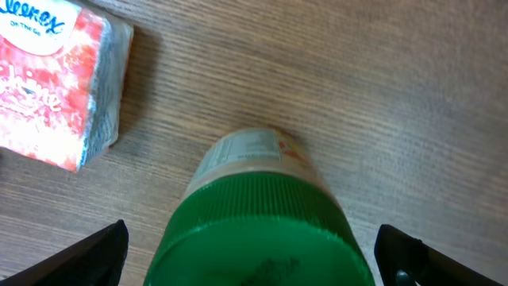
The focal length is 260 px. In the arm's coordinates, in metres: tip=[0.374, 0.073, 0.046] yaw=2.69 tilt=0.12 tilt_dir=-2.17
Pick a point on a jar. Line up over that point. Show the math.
Jar: at (266, 214)
Going straight down, the gripper lands at: (250, 172)
Offset right in the picture ≈ 0.004 m
Offset up in the picture ≈ 0.024 m, after correcting for the viewing angle (in raw pixels, the point is below the landing spot)
Picture right, in the arm's axes = (cos(yaw), sin(yaw)) = (cos(2.69), sin(2.69)) = (-0.900, 0.436)
Picture up, in the arm's axes = (-sin(yaw), cos(yaw)) = (-0.436, -0.900)
Move = offset right · picture right + offset up · picture up = 0.004 · (-0.900, 0.436) + 0.024 · (-0.436, -0.900) = (-0.014, -0.020) m
New position = tip + move = (0.374, 0.073) + (-0.014, -0.020) = (0.360, 0.053) m
Distance to move = √((-0.014)² + (-0.020)²) = 0.024 m
Lined up to begin with (within 0.02 m)? 0.024 ≥ 0.02, so no
